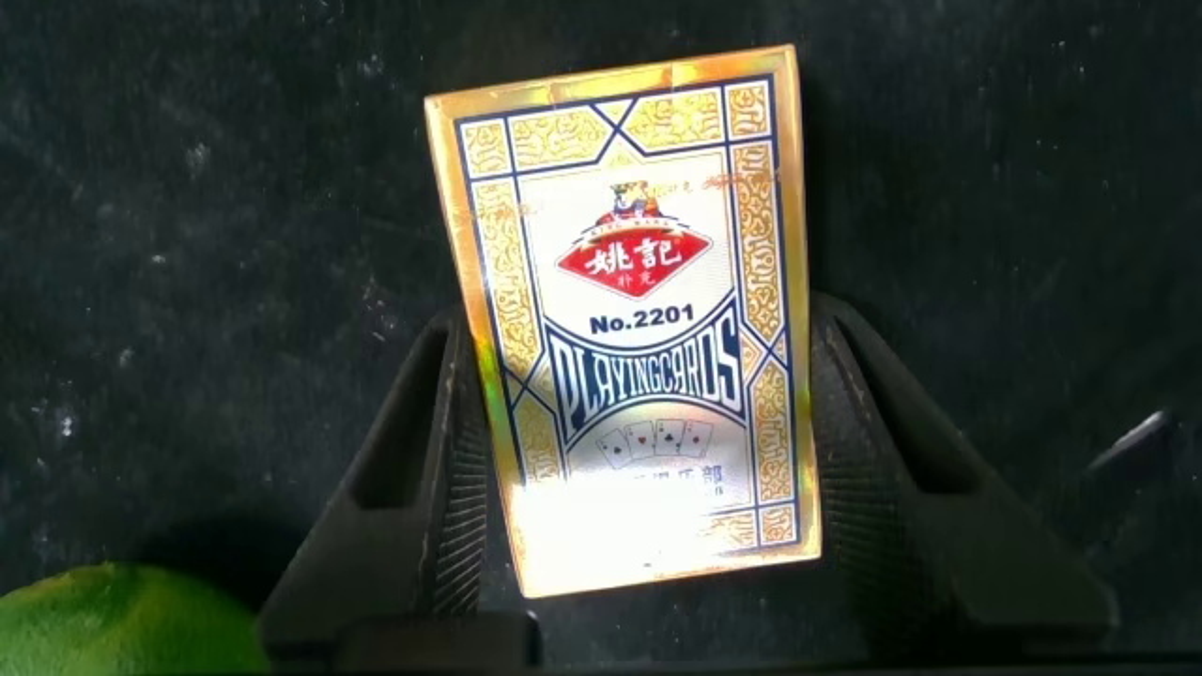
Camera distance of the cream-and-gold playing-card box in centimetres?
Answer: 10.4
I want to know how far the green fruit is from the camera. Give it in centimetres.
Answer: 10.6
What gripper opening do I need for the cream-and-gold playing-card box in centimetres?
Answer: 6.2
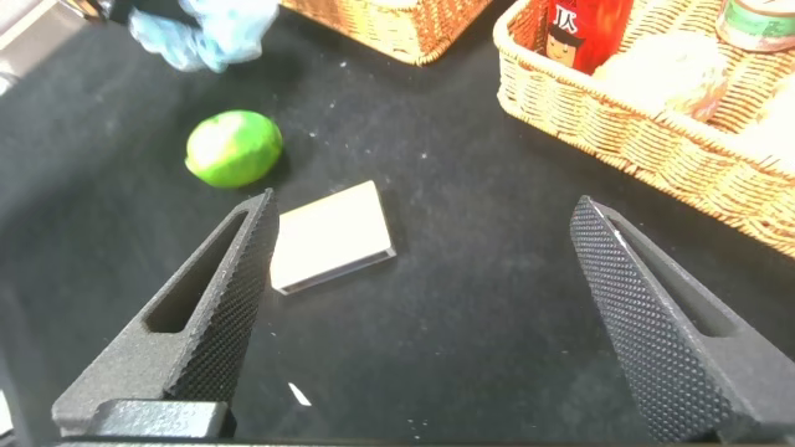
Camera distance of the round green fruit in centimetres?
Answer: 33.9
What gripper opening do I need for the round green fruit in centimetres?
Answer: 7.8
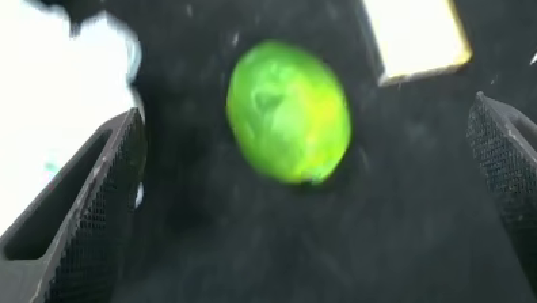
Camera distance of the green fruit in centimetres?
Answer: 22.3
What gripper opening do I need for the green fruit in centimetres?
Answer: 7.1
